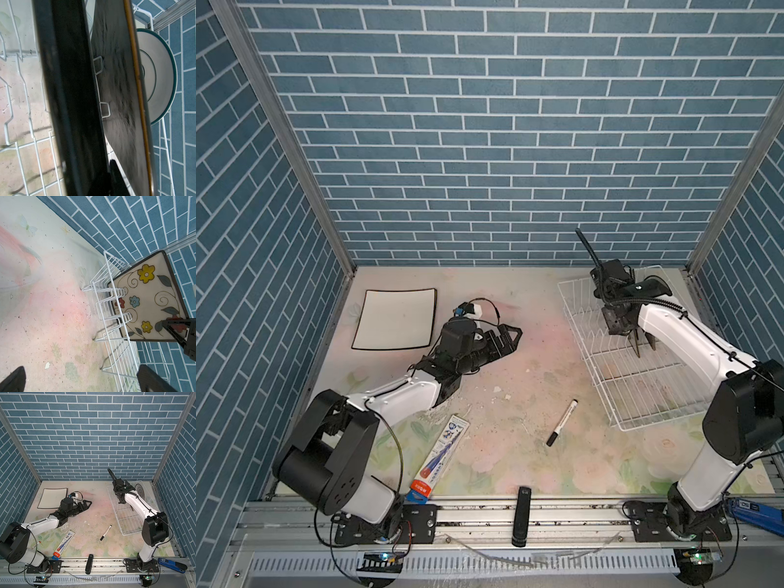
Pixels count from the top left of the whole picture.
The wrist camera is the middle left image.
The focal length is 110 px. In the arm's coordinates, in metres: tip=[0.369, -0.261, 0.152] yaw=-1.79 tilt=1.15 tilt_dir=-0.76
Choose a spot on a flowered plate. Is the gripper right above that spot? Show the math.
Flowered plate: at (151, 301)
Where the gripper would land: (10, 367)
Error right in the picture ≈ 0.287 m
Error up in the picture ≈ 0.154 m
Picture right, in the arm's axes = (cos(yaw), sin(yaw)) = (cos(-1.79), sin(-1.79)) = (-0.217, -0.976)
Picture up, in the arm's axes = (-sin(yaw), cos(yaw)) = (0.976, -0.217)
Move = error right × picture right + error up × picture up = 0.287 × (-0.217, -0.976) + 0.154 × (0.976, -0.217) = (0.088, -0.314) m
Goal = tip + move = (0.369, -0.261) + (0.088, -0.314) = (0.457, -0.575) m
Length of the move = √(0.088² + (-0.314)²) = 0.326 m
Lined up (within 0.02 m)? 0.326 ≥ 0.02, so no
